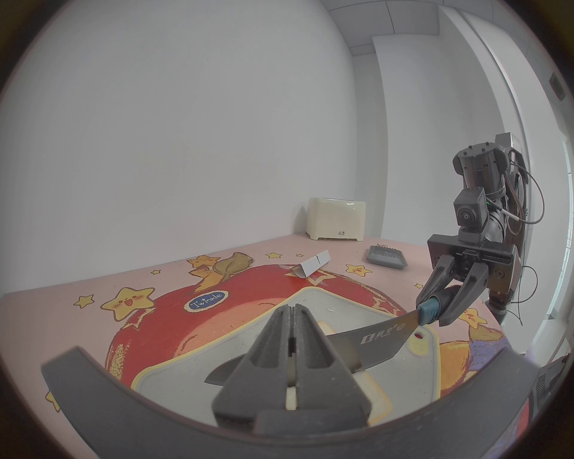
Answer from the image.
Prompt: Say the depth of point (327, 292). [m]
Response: Estimated at 0.163 m.

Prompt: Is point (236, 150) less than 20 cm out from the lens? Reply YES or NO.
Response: NO.

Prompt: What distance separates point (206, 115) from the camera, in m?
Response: About 0.300 m.

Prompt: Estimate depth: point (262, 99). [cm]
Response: About 40.7 cm from the camera.

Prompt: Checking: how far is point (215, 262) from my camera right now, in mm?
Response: Close to 220 mm.

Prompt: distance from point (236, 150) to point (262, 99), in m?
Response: Approximately 0.220 m.

